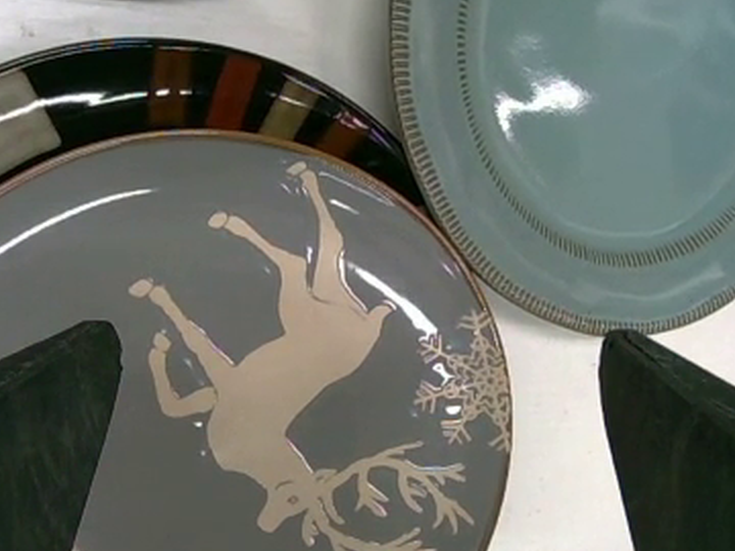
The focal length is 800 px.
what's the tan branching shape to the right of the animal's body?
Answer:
a snowflake design
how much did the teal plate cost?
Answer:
can't tell from the photo
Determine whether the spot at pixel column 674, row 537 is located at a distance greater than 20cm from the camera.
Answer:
No.
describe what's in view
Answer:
Three decorated plates, one grey with a reindeer, one teal and one dark with colored stripes, sit on a white surface between two dark gripper fingers.
